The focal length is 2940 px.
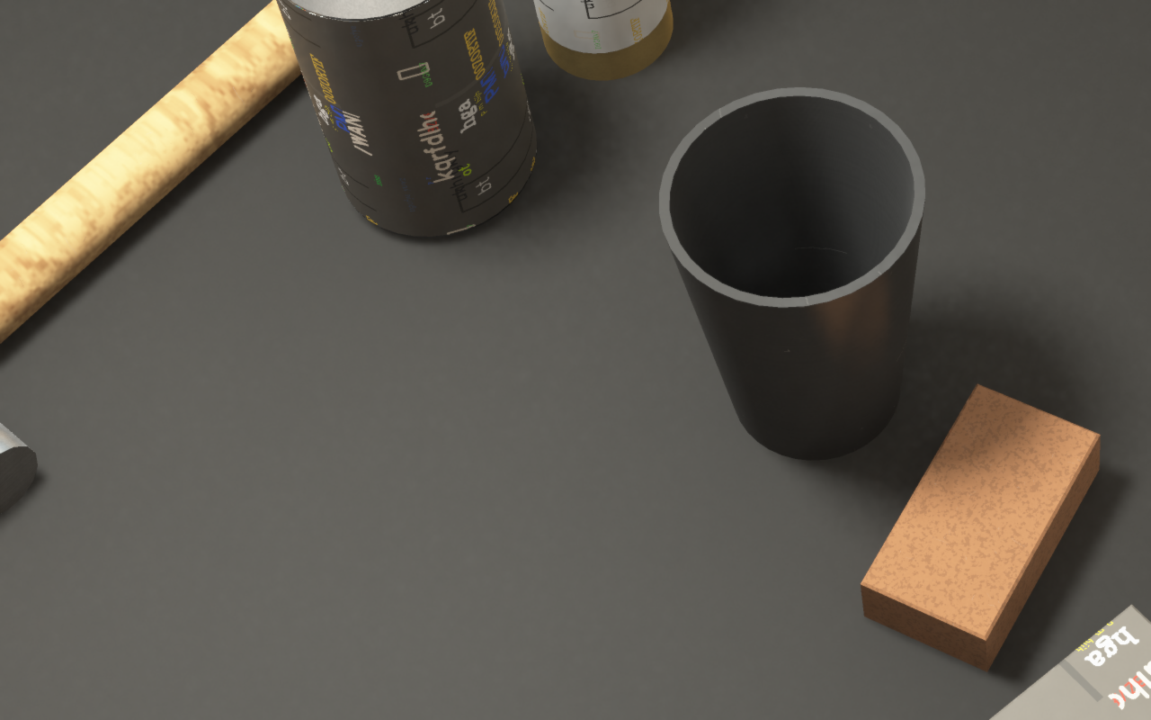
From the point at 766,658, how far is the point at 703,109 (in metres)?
0.20

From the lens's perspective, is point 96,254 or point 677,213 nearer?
point 677,213

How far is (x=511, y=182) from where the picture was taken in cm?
94.2

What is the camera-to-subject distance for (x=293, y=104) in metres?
0.99

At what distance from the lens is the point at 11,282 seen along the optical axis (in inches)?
36.87

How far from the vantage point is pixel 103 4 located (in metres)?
1.02

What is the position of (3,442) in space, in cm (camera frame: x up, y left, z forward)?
(-2.5, 17.6, 90.3)

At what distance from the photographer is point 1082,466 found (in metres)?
0.85

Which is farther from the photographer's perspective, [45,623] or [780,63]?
[780,63]

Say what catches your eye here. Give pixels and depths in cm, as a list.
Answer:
- cup [800,233]: 88.0 cm

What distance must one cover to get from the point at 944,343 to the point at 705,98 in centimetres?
12.4

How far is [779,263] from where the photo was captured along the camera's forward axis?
0.89m

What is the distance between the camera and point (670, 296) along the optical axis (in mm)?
927

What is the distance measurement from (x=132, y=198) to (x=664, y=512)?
208 mm

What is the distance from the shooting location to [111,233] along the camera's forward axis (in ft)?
3.13

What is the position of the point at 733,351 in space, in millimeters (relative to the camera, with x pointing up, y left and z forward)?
(2, -45, 836)

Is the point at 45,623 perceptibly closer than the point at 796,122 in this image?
No

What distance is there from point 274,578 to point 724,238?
0.17m
